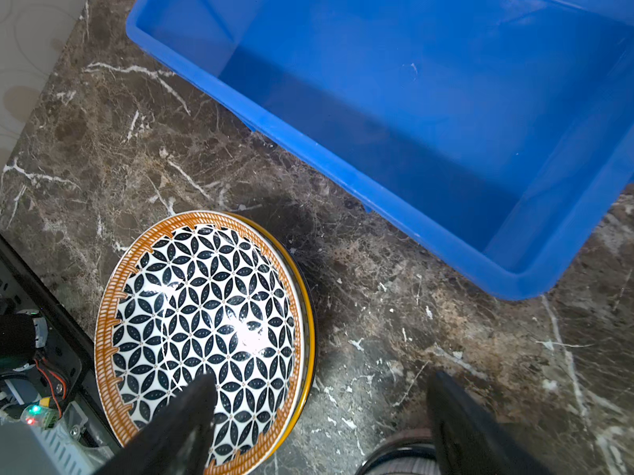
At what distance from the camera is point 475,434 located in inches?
2.62

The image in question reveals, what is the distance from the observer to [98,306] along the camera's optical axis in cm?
34.1

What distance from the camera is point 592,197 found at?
0.393 ft

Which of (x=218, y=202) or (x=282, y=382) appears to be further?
(x=218, y=202)

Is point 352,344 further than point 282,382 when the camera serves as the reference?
Yes

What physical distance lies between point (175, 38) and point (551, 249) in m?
0.347

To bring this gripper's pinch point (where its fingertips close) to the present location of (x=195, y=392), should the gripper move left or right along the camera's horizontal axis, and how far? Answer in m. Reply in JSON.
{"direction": "left", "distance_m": 0.039}

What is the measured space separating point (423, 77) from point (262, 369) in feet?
0.934

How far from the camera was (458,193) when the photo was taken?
0.719 feet

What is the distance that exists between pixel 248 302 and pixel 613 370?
279 millimetres

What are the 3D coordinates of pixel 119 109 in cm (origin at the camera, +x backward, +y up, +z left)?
(-37.5, 16.7, 27.5)

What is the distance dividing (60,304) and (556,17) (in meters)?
0.615

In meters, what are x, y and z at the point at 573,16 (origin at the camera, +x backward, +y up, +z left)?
(-0.210, 0.168, -0.208)

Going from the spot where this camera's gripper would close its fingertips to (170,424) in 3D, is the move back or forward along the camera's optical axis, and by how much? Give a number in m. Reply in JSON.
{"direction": "back", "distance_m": 0.024}

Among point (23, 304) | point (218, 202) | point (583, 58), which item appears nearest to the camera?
point (583, 58)

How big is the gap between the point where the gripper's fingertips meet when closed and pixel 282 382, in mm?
136

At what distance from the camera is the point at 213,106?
32.2cm

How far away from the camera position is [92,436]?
313 mm

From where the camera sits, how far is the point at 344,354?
0.789ft

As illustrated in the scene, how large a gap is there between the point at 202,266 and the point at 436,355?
225 millimetres

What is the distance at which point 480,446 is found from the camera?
64 mm

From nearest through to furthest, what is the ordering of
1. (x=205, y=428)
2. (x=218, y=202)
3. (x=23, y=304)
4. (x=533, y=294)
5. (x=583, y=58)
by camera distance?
(x=205, y=428) < (x=533, y=294) < (x=583, y=58) < (x=218, y=202) < (x=23, y=304)

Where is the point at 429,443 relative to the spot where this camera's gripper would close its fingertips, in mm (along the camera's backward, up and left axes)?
(-62, -65, -66)

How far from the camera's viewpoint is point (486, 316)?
20.9 centimetres

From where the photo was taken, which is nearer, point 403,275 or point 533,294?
point 533,294

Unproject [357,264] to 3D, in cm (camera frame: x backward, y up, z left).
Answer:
(-24.6, -2.3, -3.8)

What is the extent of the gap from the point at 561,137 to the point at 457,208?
9.0cm
